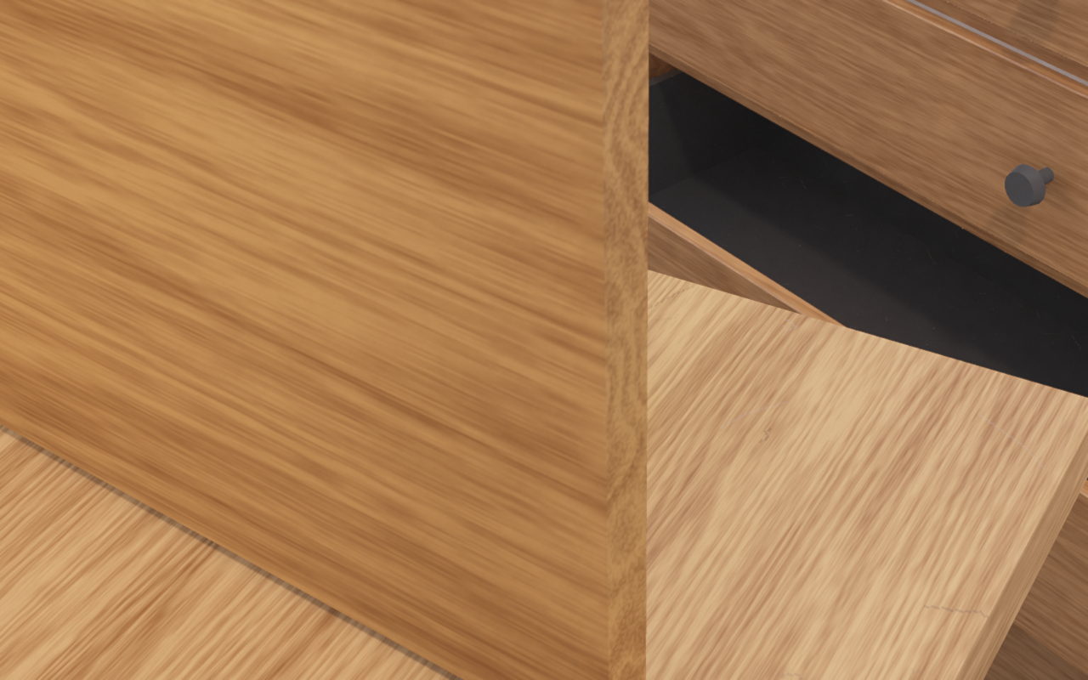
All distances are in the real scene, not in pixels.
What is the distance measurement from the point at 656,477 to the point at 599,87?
0.655 ft

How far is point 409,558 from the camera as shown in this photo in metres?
0.448

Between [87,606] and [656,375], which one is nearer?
[87,606]

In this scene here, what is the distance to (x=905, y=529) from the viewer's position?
0.500 meters

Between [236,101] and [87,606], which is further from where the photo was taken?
[87,606]

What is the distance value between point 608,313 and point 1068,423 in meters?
0.212

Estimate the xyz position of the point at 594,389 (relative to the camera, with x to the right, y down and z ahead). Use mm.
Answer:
(10, 9, 378)

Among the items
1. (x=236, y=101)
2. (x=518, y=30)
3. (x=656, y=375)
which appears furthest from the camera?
(x=656, y=375)

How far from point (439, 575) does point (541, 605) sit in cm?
3.0

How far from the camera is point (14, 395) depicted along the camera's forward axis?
20.72 inches

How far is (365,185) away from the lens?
389 mm

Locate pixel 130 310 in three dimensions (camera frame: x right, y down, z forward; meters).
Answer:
(-0.098, -0.007, 0.468)

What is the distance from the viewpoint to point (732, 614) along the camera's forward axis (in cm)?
47.8

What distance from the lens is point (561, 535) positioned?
408 millimetres

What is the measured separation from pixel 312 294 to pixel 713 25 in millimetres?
1110

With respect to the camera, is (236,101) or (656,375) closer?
(236,101)

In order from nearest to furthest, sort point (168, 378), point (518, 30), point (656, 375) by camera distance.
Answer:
1. point (518, 30)
2. point (168, 378)
3. point (656, 375)

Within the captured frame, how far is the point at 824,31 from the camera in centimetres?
139.4

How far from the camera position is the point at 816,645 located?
1.538 ft

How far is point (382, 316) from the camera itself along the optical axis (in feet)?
1.338

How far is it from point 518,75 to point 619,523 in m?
0.101

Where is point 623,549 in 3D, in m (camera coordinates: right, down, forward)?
(0.016, 0.043, 0.407)

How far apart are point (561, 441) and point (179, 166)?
0.105 meters
